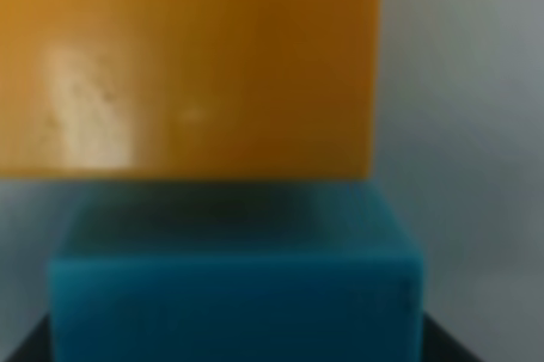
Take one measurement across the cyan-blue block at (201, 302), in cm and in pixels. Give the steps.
True size ≈ 4.2 cm
Opposite edges: (49, 302), (421, 302)
Apparent size = 421 - 49 = 372 px
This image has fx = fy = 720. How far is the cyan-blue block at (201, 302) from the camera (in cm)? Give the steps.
Depth = focal length · true size / apparent size = 720 · 4.2 / 372 = 8.1 cm
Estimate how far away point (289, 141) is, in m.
0.075
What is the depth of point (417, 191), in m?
0.117
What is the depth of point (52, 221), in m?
0.117
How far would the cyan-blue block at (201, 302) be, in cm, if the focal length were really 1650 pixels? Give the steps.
Depth = focal length · true size / apparent size = 1650 · 4.2 / 372 = 18.6 cm
